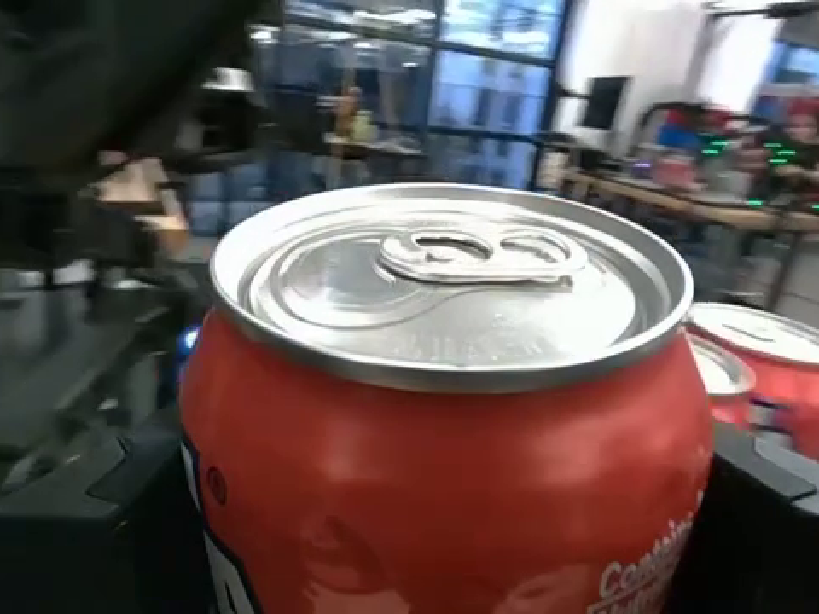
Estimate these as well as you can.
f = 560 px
How far off is the red canned beverage at 442,398 from the hand's fingertips (centimetres)? around 5.1 centimetres
How far off is the red can at 724,369 from the hand's fingertips (centimetres)? around 12.7 centimetres
